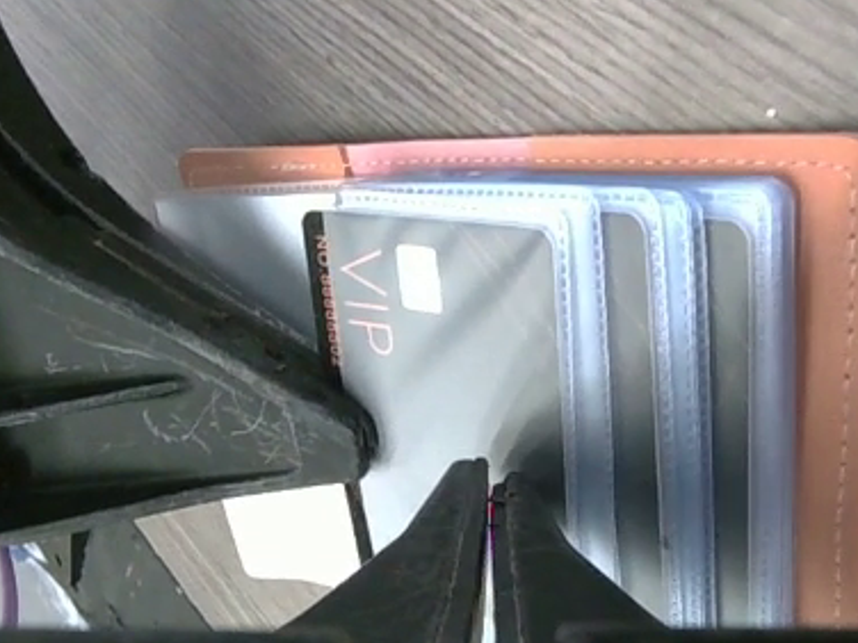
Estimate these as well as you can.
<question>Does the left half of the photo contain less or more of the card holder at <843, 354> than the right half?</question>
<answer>less</answer>
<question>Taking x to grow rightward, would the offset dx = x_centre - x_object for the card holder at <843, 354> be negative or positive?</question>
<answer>negative</answer>
